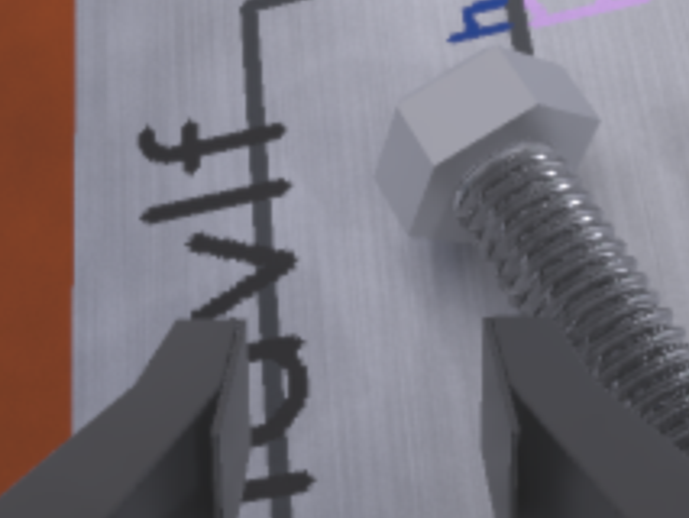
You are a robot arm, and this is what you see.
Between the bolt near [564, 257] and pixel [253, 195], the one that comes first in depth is the bolt near [564, 257].
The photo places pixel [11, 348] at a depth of 237 mm.
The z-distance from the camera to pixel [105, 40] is 257 mm.
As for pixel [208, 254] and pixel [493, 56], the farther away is pixel [208, 254].
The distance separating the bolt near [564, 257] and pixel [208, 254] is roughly 73 mm.
